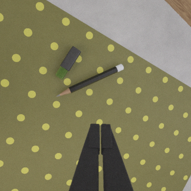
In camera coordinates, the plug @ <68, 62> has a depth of 9.0 in.
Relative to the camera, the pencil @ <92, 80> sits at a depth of 9.6 in.
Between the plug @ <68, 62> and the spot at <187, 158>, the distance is 11.7 in.
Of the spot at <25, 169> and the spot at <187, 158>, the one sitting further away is the spot at <187, 158>.
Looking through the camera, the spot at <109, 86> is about 10.3 in away.
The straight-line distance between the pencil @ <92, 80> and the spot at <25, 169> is 6.6 in.
